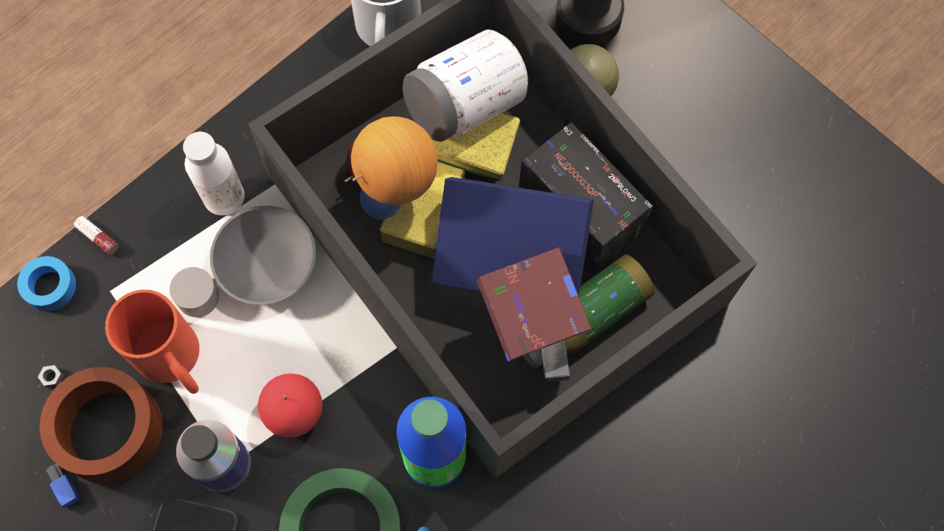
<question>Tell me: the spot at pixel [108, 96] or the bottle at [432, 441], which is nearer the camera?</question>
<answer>The bottle at [432, 441].</answer>
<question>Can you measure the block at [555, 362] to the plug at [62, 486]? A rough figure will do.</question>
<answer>0.48 m.</answer>
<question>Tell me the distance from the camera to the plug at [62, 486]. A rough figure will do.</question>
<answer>1.09 m.</answer>
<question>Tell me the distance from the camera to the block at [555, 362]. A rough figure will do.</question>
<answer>1.09 m.</answer>
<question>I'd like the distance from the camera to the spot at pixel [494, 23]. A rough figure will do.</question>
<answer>1.23 m.</answer>
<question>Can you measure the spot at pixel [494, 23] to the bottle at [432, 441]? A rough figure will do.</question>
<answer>0.49 m.</answer>
